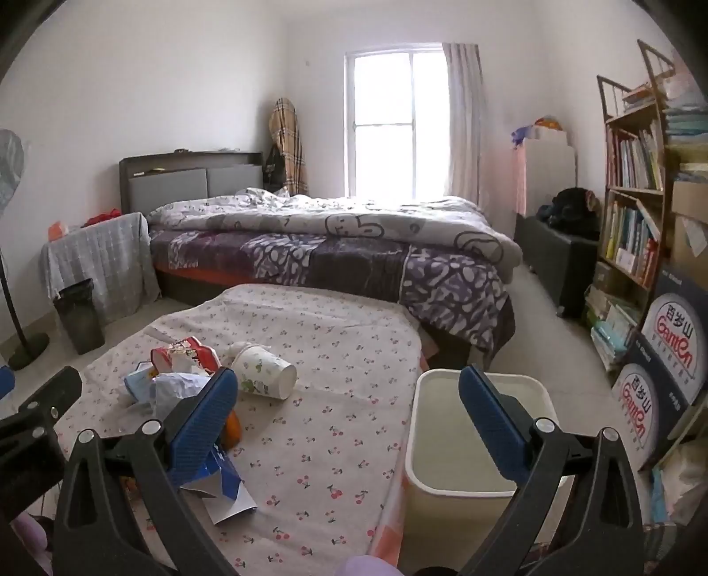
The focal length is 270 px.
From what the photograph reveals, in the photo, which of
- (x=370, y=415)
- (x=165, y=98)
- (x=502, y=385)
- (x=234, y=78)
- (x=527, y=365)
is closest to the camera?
(x=370, y=415)

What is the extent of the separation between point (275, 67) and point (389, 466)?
141.40 inches

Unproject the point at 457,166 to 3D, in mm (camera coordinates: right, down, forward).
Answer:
(1010, -1177, 2189)

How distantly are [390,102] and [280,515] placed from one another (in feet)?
10.123

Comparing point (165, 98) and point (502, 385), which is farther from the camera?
point (165, 98)

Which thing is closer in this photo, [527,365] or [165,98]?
[527,365]

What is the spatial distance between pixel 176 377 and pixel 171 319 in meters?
0.395

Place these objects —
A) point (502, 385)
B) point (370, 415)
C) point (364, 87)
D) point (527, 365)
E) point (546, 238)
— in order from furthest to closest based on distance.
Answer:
point (364, 87) → point (546, 238) → point (527, 365) → point (502, 385) → point (370, 415)

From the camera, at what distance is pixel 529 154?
151.8 centimetres

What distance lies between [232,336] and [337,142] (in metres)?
2.716

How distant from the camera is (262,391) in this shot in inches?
13.42

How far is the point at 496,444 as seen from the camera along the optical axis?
0.071 meters

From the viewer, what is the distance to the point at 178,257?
1.086m

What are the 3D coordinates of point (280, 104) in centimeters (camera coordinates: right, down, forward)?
(-72.0, -200.7, 232.7)

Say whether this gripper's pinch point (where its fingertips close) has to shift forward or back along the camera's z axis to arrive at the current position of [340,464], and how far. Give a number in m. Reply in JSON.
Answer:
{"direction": "forward", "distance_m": 0.134}

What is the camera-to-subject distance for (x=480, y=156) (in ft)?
6.788

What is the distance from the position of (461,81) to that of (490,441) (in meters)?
2.892

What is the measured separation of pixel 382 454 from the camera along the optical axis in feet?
0.891

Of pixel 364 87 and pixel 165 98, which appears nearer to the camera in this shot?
pixel 165 98

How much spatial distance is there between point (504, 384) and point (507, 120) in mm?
2573

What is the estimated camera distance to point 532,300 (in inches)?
49.03

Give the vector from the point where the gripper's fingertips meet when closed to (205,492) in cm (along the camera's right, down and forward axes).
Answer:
(-14.2, 15.9, 5.8)

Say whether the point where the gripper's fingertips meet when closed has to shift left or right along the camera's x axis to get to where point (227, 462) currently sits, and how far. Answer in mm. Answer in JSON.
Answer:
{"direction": "left", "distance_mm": 135}

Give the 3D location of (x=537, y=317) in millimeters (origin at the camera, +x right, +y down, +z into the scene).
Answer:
(901, 113, 1074)

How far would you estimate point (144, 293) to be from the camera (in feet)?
4.042

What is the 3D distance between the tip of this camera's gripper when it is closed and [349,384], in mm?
277

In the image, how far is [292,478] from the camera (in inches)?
9.61
